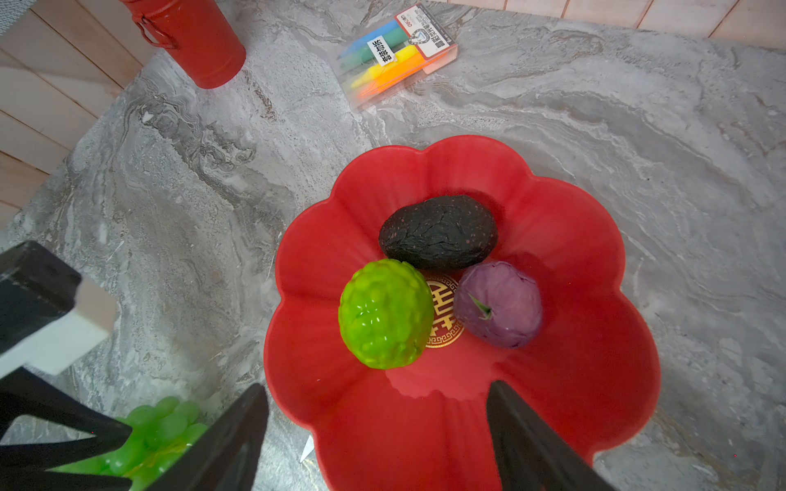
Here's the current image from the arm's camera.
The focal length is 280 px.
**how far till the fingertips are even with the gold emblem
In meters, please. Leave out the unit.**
0.114

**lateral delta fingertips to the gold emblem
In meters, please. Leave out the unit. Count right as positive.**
0.056

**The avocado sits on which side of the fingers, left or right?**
right

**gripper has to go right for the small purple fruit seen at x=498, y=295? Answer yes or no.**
yes

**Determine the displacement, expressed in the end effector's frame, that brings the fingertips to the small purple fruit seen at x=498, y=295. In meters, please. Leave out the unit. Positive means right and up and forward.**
0.077, -0.022, 0.085

